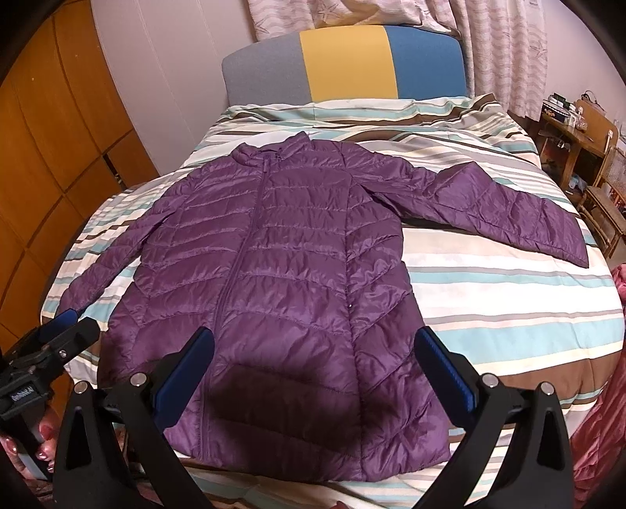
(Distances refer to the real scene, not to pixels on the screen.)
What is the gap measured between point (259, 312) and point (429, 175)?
361 millimetres

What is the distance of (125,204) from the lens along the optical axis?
2.030 feet

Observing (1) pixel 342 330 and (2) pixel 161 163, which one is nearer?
(1) pixel 342 330

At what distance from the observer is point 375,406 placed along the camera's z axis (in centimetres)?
17.6

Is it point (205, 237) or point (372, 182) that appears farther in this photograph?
point (372, 182)

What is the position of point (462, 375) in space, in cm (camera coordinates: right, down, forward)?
(5.6, 4.2, 7.1)

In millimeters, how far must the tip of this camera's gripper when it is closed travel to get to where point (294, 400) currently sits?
107

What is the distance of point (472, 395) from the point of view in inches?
2.38

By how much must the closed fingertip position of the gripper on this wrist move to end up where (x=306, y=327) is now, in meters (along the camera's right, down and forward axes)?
(-0.008, 0.028, 0.106)

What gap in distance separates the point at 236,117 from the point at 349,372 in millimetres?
1120

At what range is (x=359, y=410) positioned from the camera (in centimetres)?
17.7

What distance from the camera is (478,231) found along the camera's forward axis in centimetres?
30.7

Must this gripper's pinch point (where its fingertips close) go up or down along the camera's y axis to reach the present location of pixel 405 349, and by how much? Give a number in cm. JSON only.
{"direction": "down", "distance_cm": 4.1}

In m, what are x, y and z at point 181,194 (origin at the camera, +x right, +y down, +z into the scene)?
(-0.298, -0.155, 0.475)

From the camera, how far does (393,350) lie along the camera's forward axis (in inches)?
7.87

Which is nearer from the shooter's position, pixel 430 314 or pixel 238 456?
pixel 238 456

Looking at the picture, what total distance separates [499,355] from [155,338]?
0.41 meters

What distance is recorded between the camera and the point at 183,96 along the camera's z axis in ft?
3.78

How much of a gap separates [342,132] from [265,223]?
0.43m

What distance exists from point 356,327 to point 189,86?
5.626 feet

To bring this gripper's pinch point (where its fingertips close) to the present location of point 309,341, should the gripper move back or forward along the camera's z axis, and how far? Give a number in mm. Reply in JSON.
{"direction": "forward", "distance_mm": 96}

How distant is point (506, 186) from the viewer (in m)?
0.33

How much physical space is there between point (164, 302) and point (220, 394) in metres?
0.15

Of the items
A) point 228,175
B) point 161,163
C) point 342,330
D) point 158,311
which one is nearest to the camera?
point 342,330

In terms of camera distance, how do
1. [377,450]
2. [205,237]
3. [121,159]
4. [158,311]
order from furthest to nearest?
1. [121,159]
2. [205,237]
3. [158,311]
4. [377,450]

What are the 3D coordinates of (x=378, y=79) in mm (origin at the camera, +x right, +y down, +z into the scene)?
(297, -829, 834)

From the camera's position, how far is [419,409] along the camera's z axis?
0.542ft
